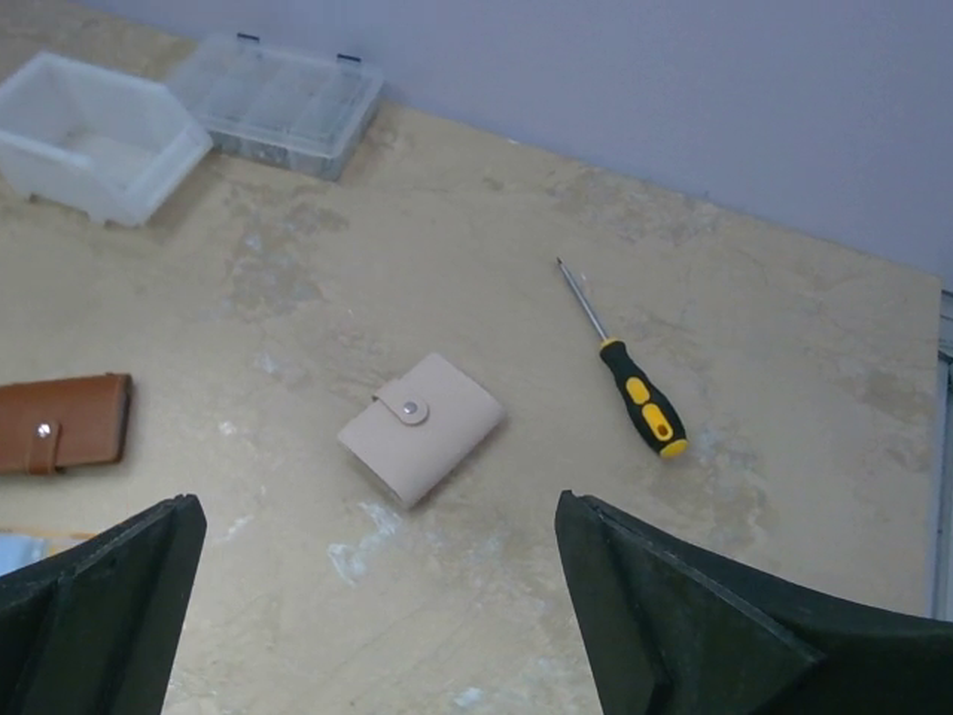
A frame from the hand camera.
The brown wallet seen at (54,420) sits 46.9 cm from the camera.
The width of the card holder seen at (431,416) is 10.2 cm.
